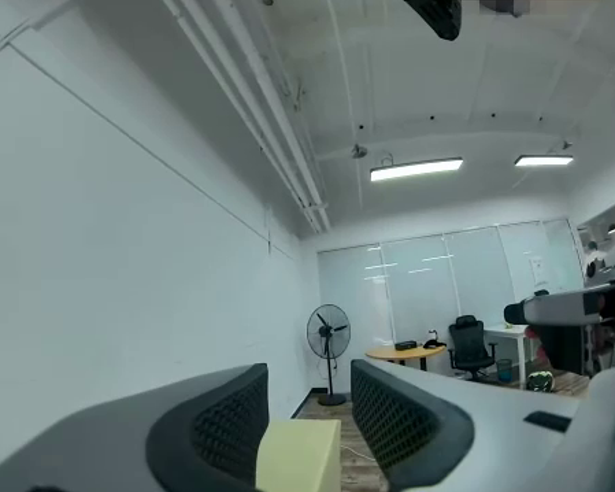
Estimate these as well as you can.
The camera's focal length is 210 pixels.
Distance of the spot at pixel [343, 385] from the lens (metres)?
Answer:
2.60 metres
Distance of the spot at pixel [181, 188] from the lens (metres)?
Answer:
1.13 metres
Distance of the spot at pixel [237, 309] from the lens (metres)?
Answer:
1.47 metres
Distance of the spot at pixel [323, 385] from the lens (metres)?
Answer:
2.62 metres
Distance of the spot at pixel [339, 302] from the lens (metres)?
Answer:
3.09 metres
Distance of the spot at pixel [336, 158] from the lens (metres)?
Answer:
3.04 metres
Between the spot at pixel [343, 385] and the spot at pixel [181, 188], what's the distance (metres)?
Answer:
3.10 metres
